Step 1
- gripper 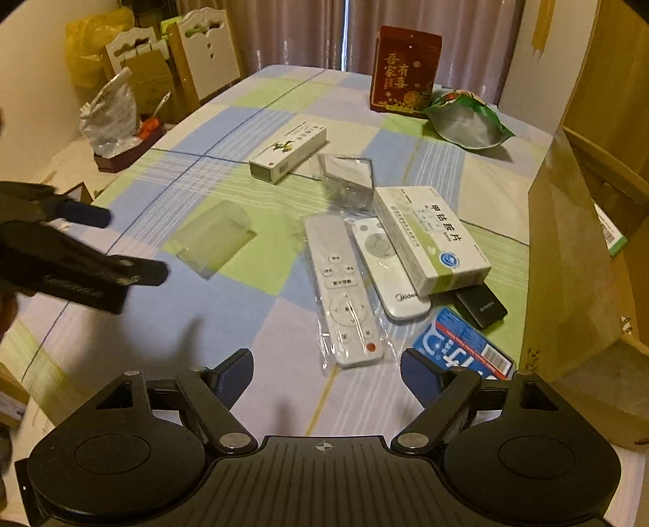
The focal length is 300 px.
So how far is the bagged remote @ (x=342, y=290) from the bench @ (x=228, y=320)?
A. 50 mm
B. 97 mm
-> B. 97 mm
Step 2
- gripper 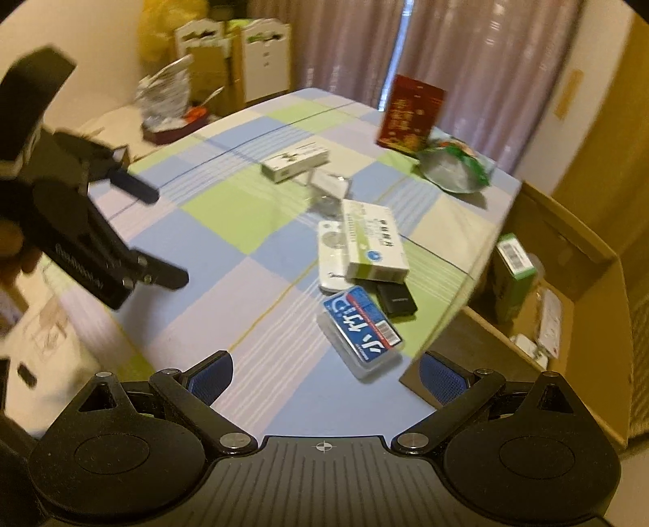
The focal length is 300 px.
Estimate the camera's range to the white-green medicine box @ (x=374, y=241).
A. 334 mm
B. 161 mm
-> A. 334 mm
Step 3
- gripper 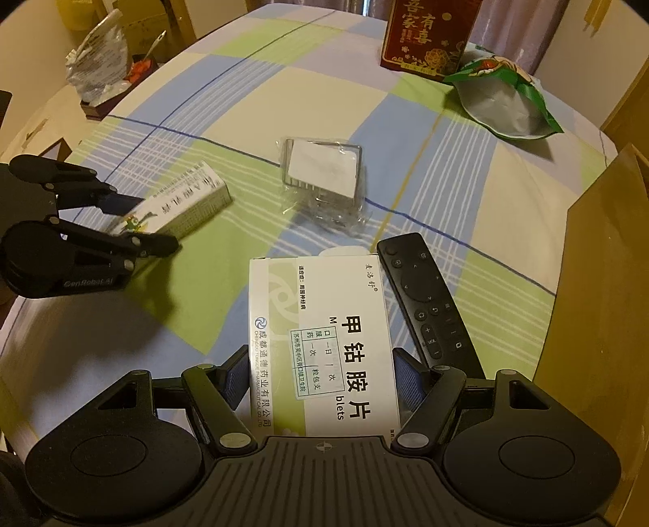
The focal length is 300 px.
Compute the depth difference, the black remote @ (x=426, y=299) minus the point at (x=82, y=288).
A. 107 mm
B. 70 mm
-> B. 70 mm
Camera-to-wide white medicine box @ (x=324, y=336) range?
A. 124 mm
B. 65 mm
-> A. 124 mm
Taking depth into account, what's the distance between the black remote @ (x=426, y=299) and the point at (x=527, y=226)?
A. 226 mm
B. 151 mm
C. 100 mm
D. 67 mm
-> B. 151 mm
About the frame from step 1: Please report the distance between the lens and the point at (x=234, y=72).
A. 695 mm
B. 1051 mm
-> B. 1051 mm
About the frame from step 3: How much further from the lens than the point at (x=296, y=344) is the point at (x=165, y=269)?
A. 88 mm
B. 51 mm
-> A. 88 mm
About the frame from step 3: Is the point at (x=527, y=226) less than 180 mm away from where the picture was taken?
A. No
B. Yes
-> A. No
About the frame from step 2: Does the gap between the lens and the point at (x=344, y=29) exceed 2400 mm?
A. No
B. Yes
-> A. No
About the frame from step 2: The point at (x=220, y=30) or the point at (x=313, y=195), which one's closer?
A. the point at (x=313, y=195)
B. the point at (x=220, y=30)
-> A. the point at (x=313, y=195)
